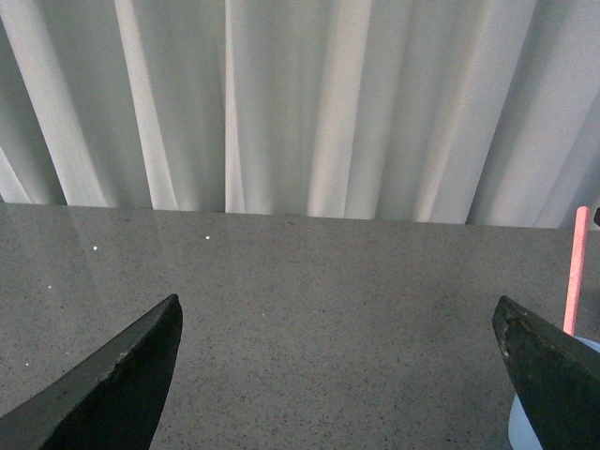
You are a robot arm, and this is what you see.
Operator: Would a move to the left bring the gripper in line with the pink stick at x=579, y=236?
A. No
B. Yes
Robot: A
Operator: The pink stick at x=579, y=236 is how far from the camera?
A. 1.498 m
B. 0.720 m
C. 3.120 m
D. 0.346 m
Robot: D
